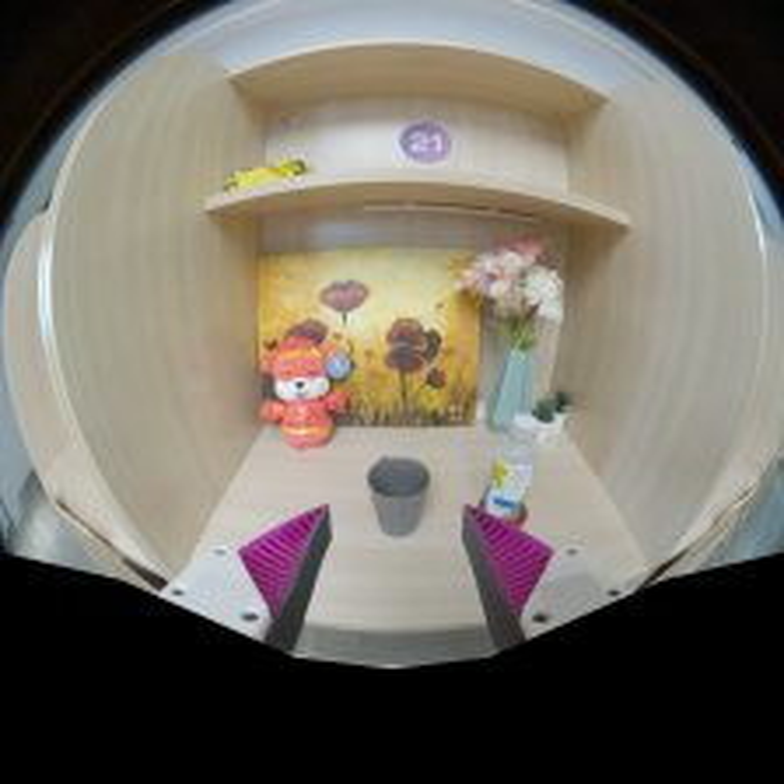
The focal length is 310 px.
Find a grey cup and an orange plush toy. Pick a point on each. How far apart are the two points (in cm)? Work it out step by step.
Grey cup: at (397, 484), depth ≈ 46.2 cm
Orange plush toy: at (302, 369), depth ≈ 57.8 cm
Difference in the image plane ≈ 26.2 cm
Depth difference = 57.8 - 46.2 = 11.6 cm
Total distance = √(difference in the image plane² + depth difference²) = √(26.2² + 11.6²) = 28.7 cm
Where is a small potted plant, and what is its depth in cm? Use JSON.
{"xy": [544, 411], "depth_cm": 61.8}
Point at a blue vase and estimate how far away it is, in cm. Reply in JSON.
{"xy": [512, 393], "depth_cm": 61.7}
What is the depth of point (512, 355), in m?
0.59
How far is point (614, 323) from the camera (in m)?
0.47
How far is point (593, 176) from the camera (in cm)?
41.1
